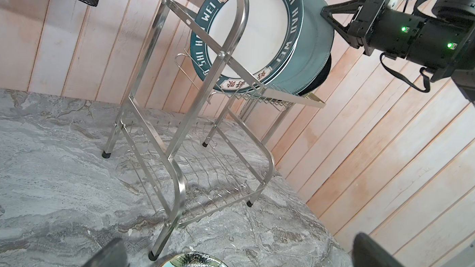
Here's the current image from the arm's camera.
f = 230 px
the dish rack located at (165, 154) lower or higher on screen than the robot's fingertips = higher
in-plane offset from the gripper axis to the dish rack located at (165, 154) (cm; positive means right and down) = (-11.6, 12.3)
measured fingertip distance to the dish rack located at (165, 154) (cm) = 28.6
